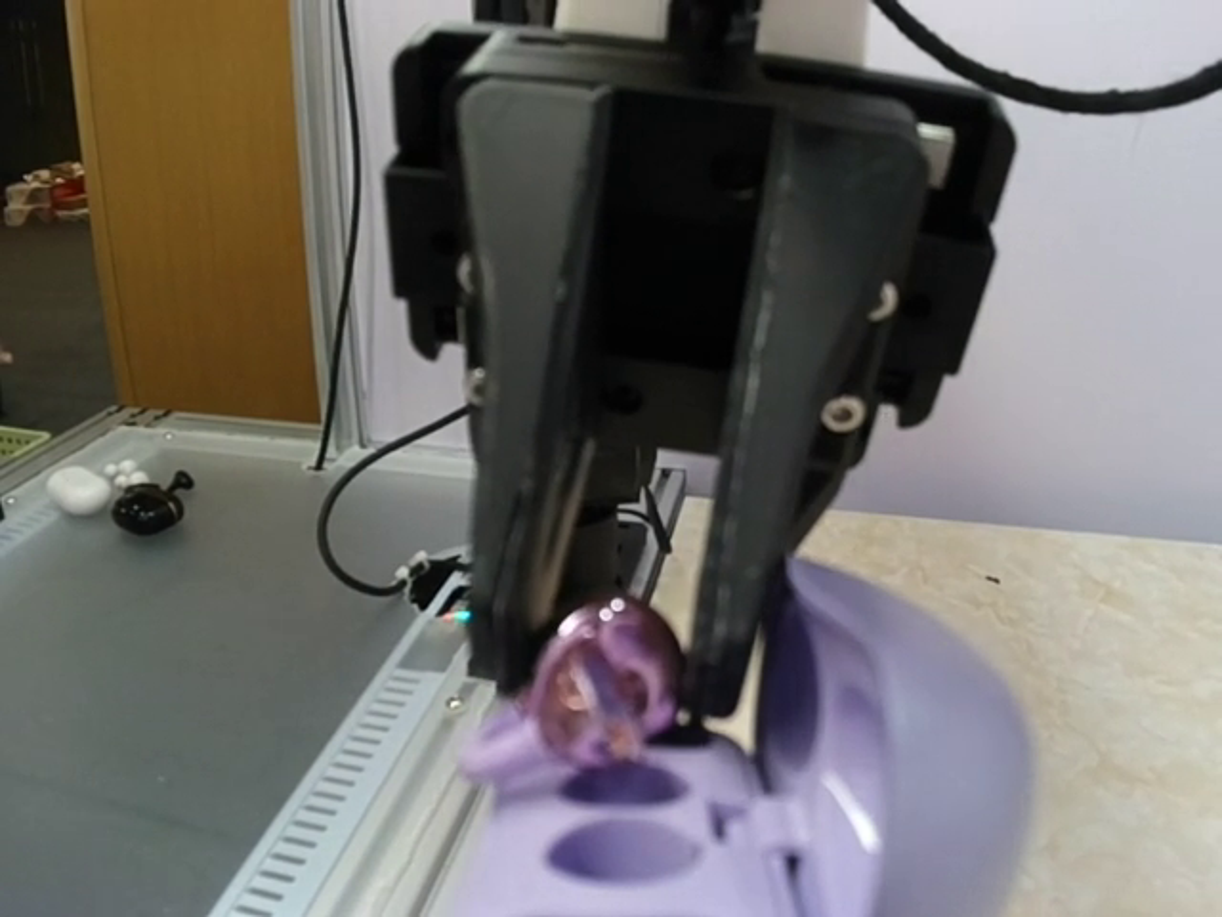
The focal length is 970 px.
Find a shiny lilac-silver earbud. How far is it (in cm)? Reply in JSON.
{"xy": [600, 696], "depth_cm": 9.4}
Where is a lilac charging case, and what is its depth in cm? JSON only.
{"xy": [881, 797], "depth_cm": 6.9}
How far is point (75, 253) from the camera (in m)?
4.492
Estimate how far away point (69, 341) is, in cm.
317.1
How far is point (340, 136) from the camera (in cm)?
74.0
